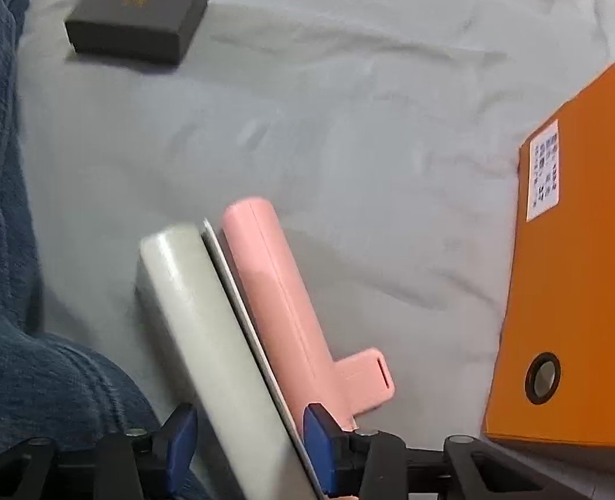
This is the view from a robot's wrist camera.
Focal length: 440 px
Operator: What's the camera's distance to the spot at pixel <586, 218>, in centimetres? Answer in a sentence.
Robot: Seen from the camera, the spot at pixel <586, 218> lies at a depth of 20.7 centimetres.
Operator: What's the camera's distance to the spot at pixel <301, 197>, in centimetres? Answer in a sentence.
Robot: Seen from the camera, the spot at pixel <301, 197> lies at a depth of 24.7 centimetres.
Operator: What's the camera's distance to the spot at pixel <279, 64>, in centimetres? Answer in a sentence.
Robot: Seen from the camera, the spot at pixel <279, 64> lies at a depth of 27.5 centimetres.
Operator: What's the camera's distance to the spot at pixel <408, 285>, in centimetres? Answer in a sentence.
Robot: Seen from the camera, the spot at pixel <408, 285> lies at a depth of 24.7 centimetres.
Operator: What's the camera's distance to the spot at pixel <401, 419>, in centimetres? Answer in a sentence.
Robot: Seen from the camera, the spot at pixel <401, 419> lies at a depth of 22.3 centimetres.
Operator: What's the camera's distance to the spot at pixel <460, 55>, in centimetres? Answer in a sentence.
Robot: Seen from the camera, the spot at pixel <460, 55> lies at a depth of 32.6 centimetres.
